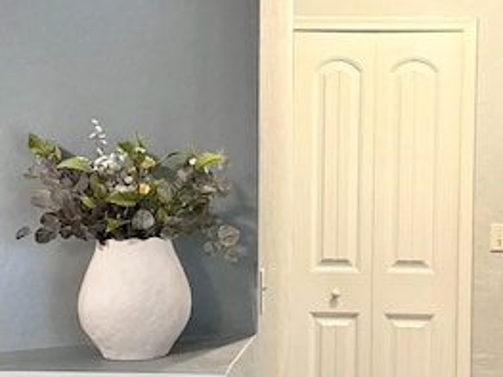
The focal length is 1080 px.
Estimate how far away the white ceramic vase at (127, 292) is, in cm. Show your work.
Edges: (134, 239), (134, 362)
True size ~ 25.6 cm
Size in the image = 362 - 239 = 123 px
Distance from the camera = focal length * true size / size in the image = 1080 * 25.6 / 123 = 224.8 cm
